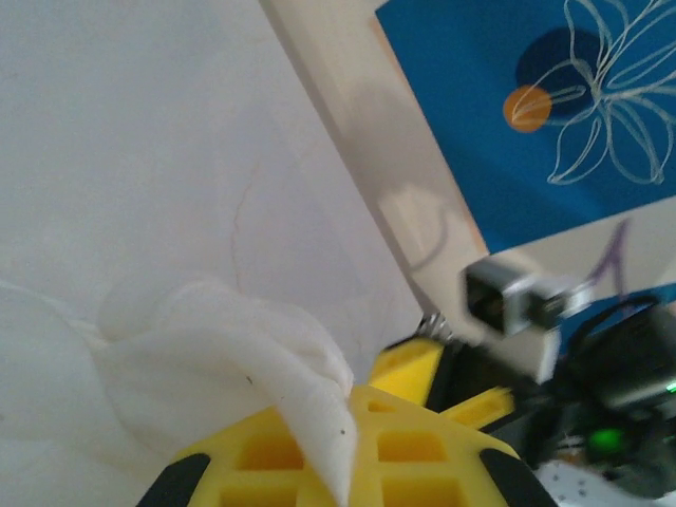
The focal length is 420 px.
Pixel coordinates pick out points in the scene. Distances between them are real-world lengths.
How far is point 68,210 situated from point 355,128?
477mm

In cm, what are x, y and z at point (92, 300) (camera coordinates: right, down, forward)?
(-17.6, 3.4, 29.5)

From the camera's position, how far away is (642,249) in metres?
0.576

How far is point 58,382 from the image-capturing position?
25.6 cm

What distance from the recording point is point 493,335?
26.4cm

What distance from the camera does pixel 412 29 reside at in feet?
1.933

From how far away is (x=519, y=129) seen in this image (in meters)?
0.583

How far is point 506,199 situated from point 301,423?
2.040ft

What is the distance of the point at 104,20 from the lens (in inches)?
14.88

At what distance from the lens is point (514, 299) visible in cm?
24.5

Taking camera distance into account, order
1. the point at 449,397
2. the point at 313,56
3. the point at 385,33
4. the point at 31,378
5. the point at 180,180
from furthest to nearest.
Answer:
1. the point at 313,56
2. the point at 385,33
3. the point at 180,180
4. the point at 449,397
5. the point at 31,378

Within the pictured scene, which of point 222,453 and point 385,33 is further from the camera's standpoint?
point 385,33

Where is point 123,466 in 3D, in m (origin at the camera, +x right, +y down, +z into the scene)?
(-0.140, 0.138, 0.266)

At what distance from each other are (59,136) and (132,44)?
0.139 meters

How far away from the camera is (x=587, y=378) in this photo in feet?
0.926

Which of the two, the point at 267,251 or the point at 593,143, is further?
the point at 593,143

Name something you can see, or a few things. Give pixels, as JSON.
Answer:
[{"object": "cloth", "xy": [211, 359]}]

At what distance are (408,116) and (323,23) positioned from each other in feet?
0.636
